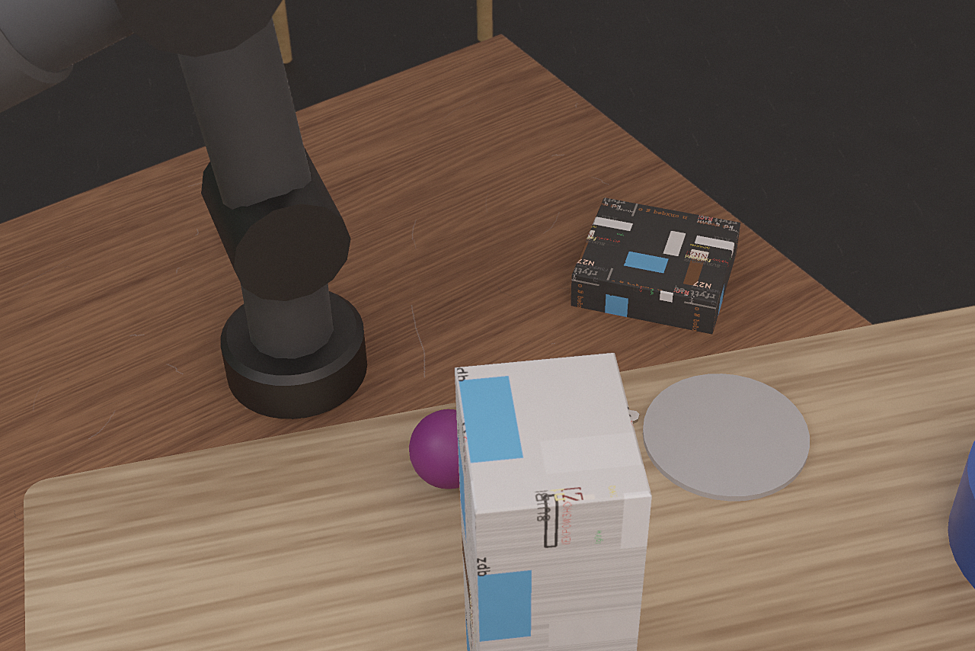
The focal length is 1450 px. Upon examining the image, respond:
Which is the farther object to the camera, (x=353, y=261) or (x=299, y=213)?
(x=353, y=261)

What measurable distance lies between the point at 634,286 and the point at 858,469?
6.69 inches

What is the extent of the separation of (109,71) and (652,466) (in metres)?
2.115

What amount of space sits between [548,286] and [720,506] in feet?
0.651

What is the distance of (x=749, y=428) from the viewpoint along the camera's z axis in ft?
2.649

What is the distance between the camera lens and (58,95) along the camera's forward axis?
2622 millimetres

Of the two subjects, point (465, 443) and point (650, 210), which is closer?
point (465, 443)

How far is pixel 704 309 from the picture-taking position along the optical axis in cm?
85.7

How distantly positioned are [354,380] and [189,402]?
97mm

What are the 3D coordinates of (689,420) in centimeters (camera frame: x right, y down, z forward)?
(11.4, 5.3, 81.3)

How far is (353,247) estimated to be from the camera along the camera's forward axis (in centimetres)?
93.3

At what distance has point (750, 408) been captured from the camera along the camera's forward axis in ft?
2.686

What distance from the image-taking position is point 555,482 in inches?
20.97

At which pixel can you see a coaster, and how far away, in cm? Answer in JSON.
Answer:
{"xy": [726, 437], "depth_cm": 80.3}

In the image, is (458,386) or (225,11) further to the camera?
(458,386)

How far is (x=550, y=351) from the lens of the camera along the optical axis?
2.825ft

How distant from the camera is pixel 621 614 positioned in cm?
57.7

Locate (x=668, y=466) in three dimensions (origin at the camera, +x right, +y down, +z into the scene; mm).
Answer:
(99, 77, 788)
